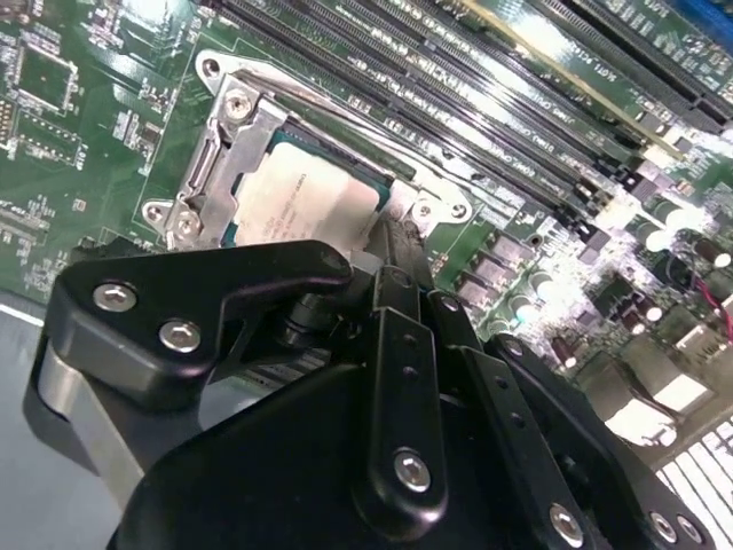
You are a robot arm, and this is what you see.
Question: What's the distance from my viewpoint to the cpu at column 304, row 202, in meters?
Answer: Around 0.155 m

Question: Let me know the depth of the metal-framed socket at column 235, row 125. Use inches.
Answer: Around 5.7 in

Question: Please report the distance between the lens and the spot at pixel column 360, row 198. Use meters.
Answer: Around 0.154 m

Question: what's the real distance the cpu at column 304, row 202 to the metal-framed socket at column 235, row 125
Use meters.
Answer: Around 0.033 m

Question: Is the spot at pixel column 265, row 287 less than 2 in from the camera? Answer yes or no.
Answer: No

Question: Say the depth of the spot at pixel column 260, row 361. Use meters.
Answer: Around 0.103 m

